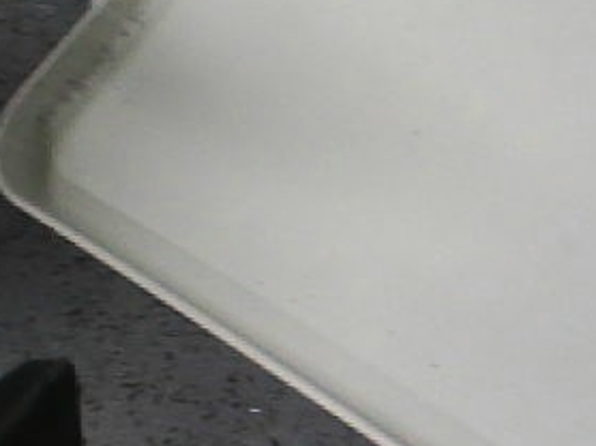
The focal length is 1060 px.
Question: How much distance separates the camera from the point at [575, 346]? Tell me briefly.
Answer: The point at [575, 346] sits 28.1 cm from the camera.

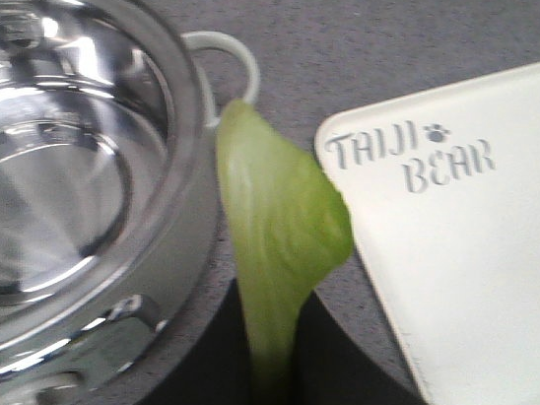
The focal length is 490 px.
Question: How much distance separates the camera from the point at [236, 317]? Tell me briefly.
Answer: The point at [236, 317] sits 9.5 cm from the camera.

